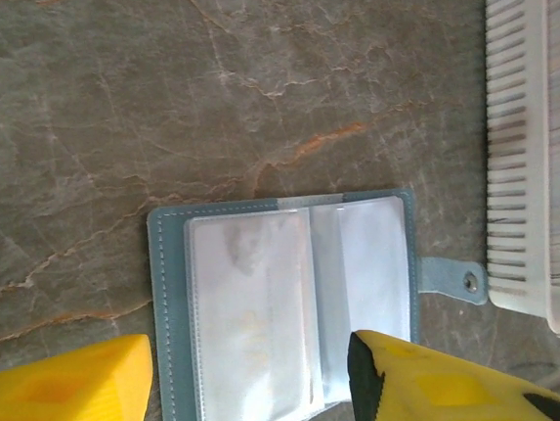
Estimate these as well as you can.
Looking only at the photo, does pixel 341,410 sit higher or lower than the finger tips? lower
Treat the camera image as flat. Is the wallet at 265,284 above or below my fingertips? above
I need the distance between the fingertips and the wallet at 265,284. 0.066 m
